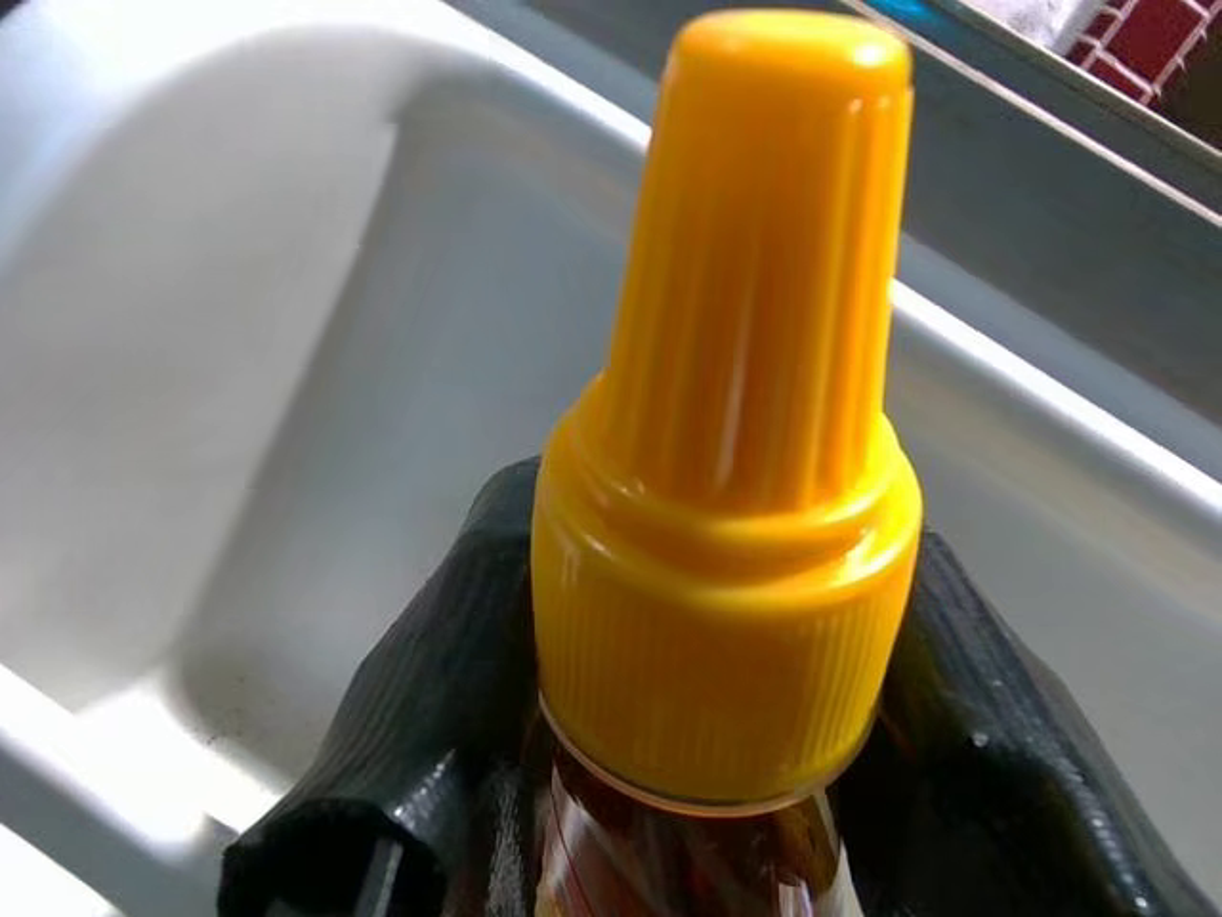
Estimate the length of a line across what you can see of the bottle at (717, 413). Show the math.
Actual span ≈ 2.5 cm
Edge pixels: (568, 413), (884, 413)
Apparent span = 884 - 568 = 316 px
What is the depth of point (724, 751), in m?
0.058
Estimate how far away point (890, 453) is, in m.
0.061
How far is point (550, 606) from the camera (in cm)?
6.1
